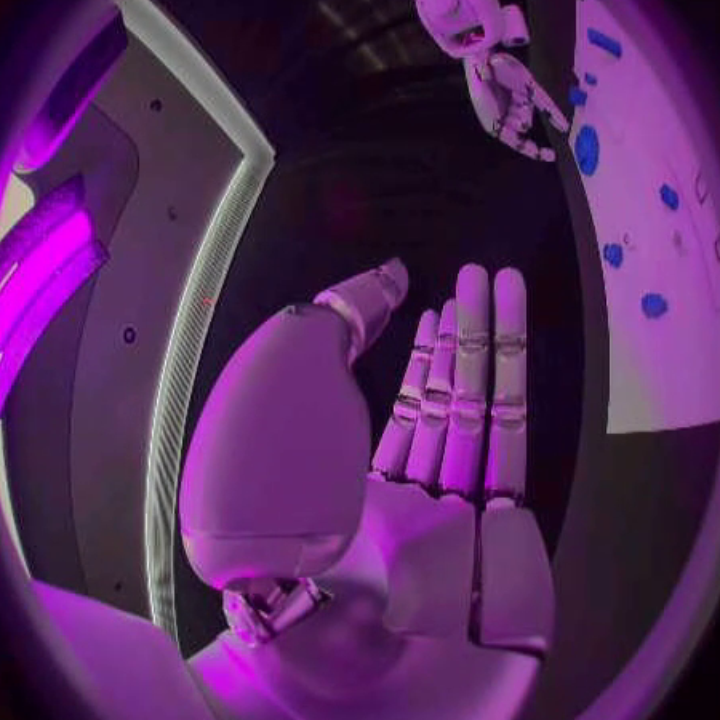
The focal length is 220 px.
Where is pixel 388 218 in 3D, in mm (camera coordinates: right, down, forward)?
(122, -495, 867)

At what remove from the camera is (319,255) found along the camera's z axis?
0.966 metres

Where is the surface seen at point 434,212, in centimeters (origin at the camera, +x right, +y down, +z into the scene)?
(31.0, -49.2, 79.3)

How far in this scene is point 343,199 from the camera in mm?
989

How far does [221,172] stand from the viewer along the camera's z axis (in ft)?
3.855

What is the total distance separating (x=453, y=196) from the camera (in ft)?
2.537

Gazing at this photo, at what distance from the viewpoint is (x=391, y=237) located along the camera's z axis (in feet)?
2.757

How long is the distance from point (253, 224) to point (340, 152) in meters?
0.682

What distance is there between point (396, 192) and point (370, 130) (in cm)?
54.6

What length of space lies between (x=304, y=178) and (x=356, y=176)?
38.9 cm

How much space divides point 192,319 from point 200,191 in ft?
2.389

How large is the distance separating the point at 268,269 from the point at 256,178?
814mm

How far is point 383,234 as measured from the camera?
86.0 centimetres

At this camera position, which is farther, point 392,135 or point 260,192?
point 260,192

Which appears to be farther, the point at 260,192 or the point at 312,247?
the point at 260,192

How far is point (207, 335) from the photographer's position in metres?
1.174

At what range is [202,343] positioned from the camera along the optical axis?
114.7 centimetres

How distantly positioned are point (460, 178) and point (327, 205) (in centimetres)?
66.5

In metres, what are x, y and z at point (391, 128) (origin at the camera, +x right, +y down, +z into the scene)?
(0.183, -1.084, 0.985)

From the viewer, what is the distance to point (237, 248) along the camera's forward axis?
1267mm
